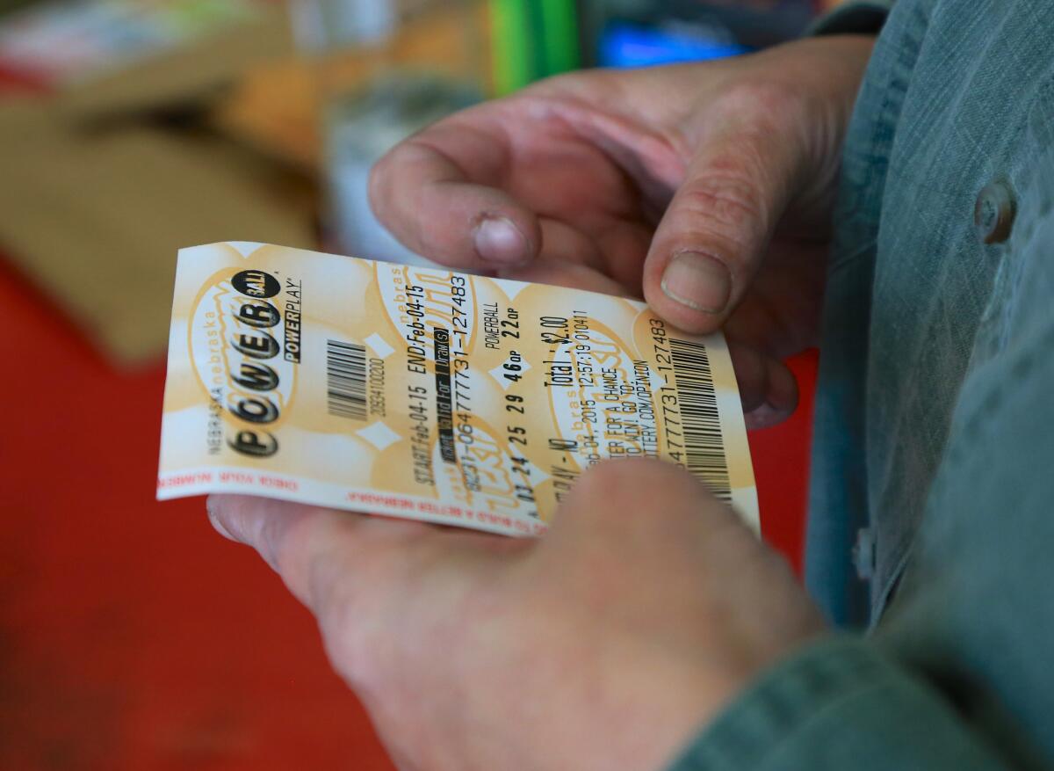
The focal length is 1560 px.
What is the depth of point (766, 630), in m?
0.26
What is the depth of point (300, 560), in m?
0.30
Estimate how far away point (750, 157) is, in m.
0.39
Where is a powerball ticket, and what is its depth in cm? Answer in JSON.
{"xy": [427, 389], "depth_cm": 33.2}
